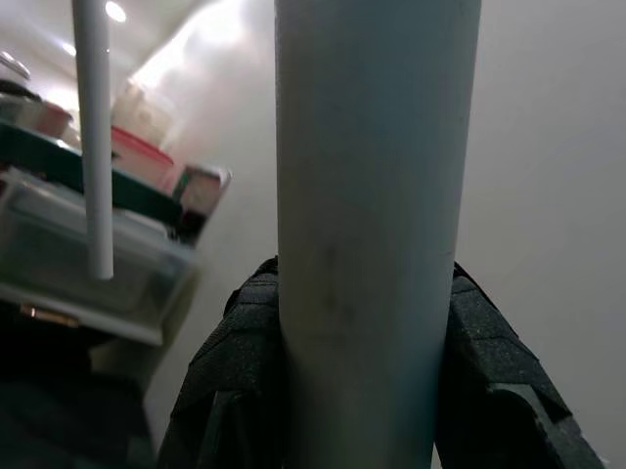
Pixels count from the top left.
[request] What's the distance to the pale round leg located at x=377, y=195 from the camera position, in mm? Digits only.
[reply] 57
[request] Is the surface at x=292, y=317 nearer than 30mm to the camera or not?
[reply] No
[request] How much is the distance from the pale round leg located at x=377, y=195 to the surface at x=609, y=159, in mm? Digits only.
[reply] 261
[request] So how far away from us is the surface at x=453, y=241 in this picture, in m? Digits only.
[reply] 0.064
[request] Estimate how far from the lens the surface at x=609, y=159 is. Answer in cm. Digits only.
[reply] 24.6
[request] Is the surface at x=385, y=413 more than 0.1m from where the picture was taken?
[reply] No
